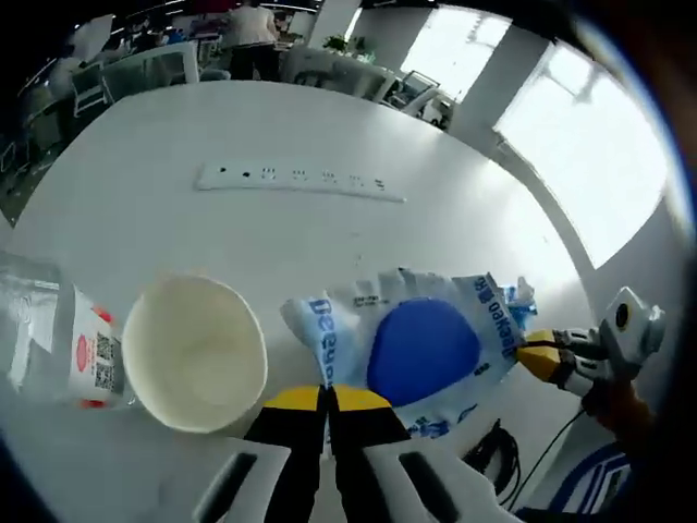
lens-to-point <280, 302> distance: 0.195 m
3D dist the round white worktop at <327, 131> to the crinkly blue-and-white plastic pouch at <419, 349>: 0.392 m
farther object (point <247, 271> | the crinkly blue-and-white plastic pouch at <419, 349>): point <247, 271>
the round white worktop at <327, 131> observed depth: 0.366 m
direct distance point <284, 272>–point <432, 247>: 0.191 m
